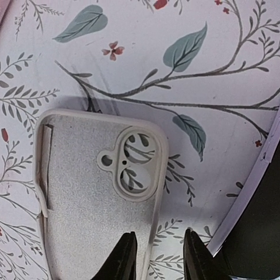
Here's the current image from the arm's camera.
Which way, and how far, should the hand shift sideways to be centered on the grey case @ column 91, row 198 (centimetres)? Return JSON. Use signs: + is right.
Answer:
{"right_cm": -4.0}
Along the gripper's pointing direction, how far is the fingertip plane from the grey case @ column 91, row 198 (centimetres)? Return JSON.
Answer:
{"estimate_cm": 2.4}
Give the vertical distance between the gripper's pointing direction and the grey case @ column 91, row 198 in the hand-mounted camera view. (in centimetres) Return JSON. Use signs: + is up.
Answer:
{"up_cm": 0.7}
